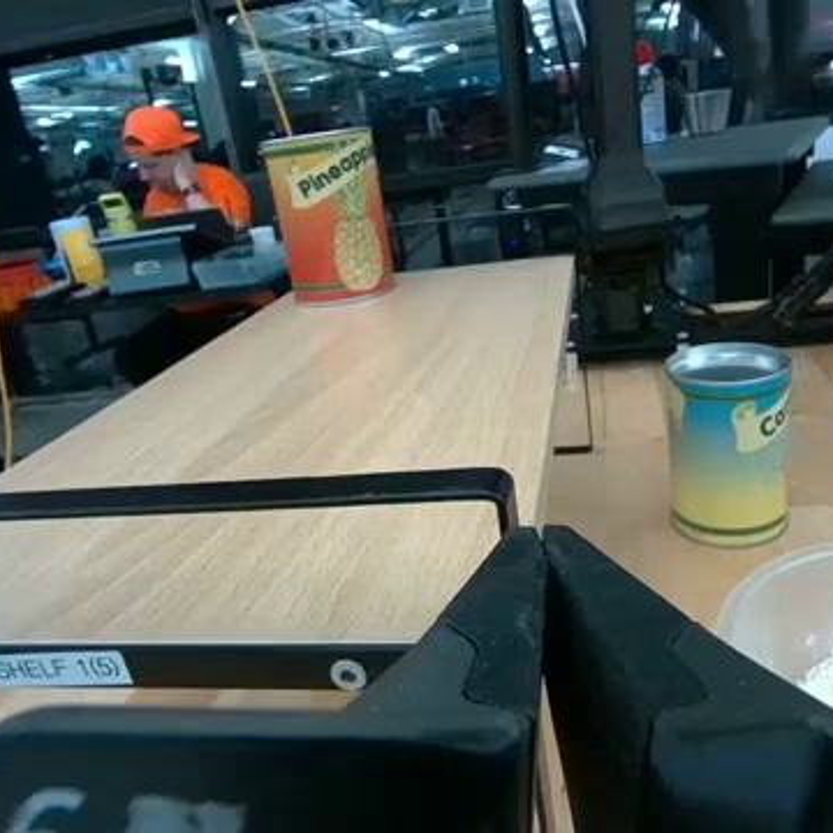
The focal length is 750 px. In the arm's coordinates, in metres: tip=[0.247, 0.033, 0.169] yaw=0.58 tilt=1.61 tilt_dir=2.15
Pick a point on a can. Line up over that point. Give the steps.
Can: at (732, 373)
Spot straight below the gripper: (551, 740)
Error right in the image ≈ 0.124 m
Error up in the image ≈ 0.290 m
Image right, in the arm's axes = (cos(yaw), sin(yaw)) = (cos(0.58), sin(0.58)) = (0.836, 0.548)
Image up, in the arm's axes = (-sin(yaw), cos(yaw)) = (-0.548, 0.836)
Move = error right × image right + error up × image up = 0.124 × (0.836, 0.548) + 0.290 × (-0.548, 0.836) = (-0.055, 0.310) m
New position = tip + move = (0.247, 0.033) + (-0.055, 0.310) = (0.192, 0.343) m
Length of the move = √((-0.055)² + 0.310²) = 0.315 m
Already lined up (within 0.02 m)? 0.315 ≥ 0.02, so no
